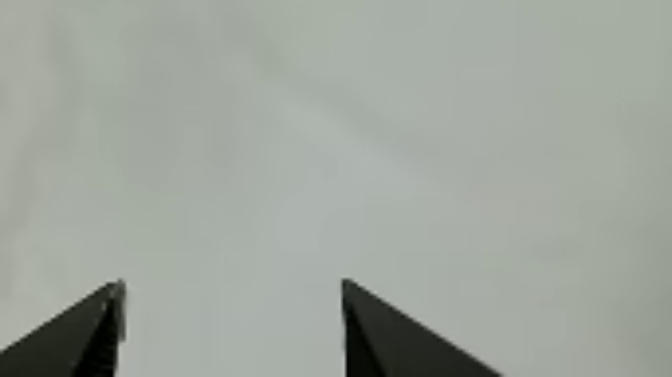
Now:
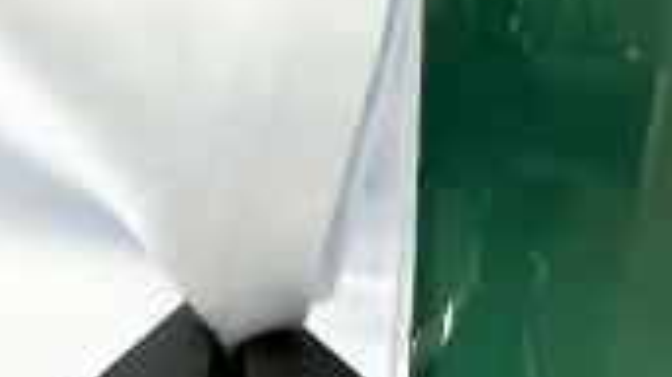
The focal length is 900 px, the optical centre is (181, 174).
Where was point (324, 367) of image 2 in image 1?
on the gripper
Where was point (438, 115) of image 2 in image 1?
out of view
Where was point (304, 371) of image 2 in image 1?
on the gripper
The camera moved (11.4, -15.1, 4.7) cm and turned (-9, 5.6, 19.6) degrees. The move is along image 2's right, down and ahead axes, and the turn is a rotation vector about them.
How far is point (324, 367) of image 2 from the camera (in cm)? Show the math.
Same point in image 1: it moves with the camera, so can't triangulate
Depth ≈ 13.1 cm
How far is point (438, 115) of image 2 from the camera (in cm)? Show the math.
Same point in image 1: out of view, so can't triangulate
Depth ≈ 21.3 cm
